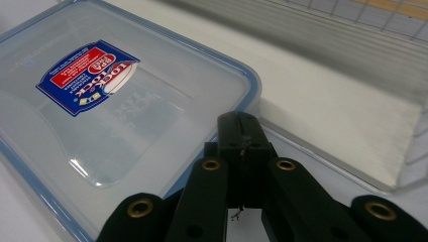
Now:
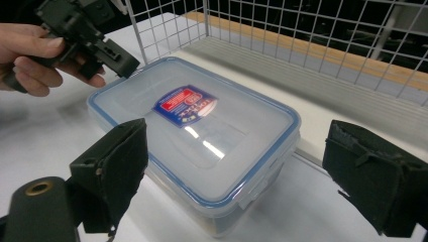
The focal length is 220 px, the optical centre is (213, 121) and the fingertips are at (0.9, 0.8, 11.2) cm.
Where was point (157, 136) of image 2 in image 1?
[40, 132]
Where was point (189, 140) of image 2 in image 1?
[85, 136]
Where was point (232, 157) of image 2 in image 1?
[151, 162]
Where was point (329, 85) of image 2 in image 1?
[298, 19]
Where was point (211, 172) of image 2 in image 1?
[117, 190]
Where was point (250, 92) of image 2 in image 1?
[191, 45]
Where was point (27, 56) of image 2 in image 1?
out of view
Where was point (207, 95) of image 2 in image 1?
[124, 55]
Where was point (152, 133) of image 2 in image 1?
[33, 127]
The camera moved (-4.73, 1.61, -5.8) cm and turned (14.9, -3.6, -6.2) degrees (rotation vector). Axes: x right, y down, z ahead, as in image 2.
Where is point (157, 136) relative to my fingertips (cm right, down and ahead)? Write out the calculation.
Same point in image 1: (40, 132)
Lens distortion: small
With the camera's turn undone = (40, 132) rotated by (-14.9, 3.6, 6.2) degrees = (52, 171)
Parallax in x = 52 − 157 = -105 px
Pixels from centre = 52 − 213 = -161 px
Depth = (focal length × move right − pixels from centre × move ahead) ÷ parallax = (220 × (-4.73) − (-161) × (-5.8)) ÷ (-105) = (-1040.6 − 933.8) ÷ (-105) = -1974.4 ÷ (-105) = 18.8 cm
Right of the camera = (x − centre x) × depth ÷ focal length = (157 − 213) × 18.8 ÷ 220 = -4.8 cm
Down from the camera = (y − centre y) × depth ÷ focal length = (136 − 121) × 18.8 ÷ 220 = 1.3 cm
From the fingertips = (right, down, depth) − fingertips = (-4.8, 1.3, 18.8) − (0.9, 0.8, 11.2) = (-5.7, 0.5, 7.6) cm
Is that point where the fingertips would close? no
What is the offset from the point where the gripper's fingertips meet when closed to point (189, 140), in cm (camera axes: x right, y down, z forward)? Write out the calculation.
Same point in image 1: (85, 136)
Lens distortion: small
With the camera's turn undone = (85, 136) rotated by (-14.9, 3.6, 6.2) degrees = (94, 180)
Parallax in x = 94 − 189 = -95 px
Pixels from centre = 94 − 213 = -119 px
Depth = (focal length × move right − pixels from centre × move ahead) ÷ parallax = (220 × (-4.73) − (-119) × (-5.8)) ÷ (-95) = (-1040.6 − 690.2) ÷ (-95) = -1730.8 ÷ (-95) = 18.2 cm
Right of the camera = (x − centre x) × depth ÷ focal length = (189 − 213) × 18.2 ÷ 220 = -2.0 cm
Down from the camera = (y − centre y) × depth ÷ focal length = (140 − 121) × 18.2 ÷ 220 = 1.6 cm
From the fingertips = (right, down, depth) − fingertips = (-2.0, 1.6, 18.2) − (0.9, 0.8, 11.2) = (-2.9, 0.8, 7.0) cm
Is that point where the fingertips would close? no
